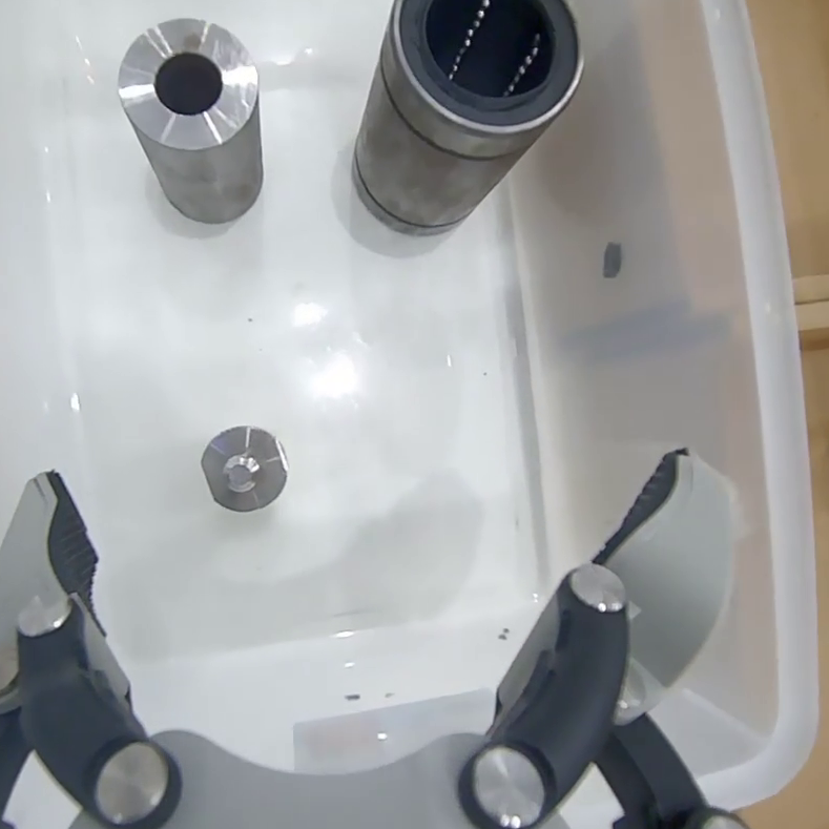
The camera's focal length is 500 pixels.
The bore width? Looks like 1.8 centimetres.
the depth at the small steel stud? It's about 13.8 centimetres away.
Report the point-to-point distance between the bore at pixel (x=188, y=84) and the small steel stud at pixel (x=246, y=468). Close to 10.9 centimetres.
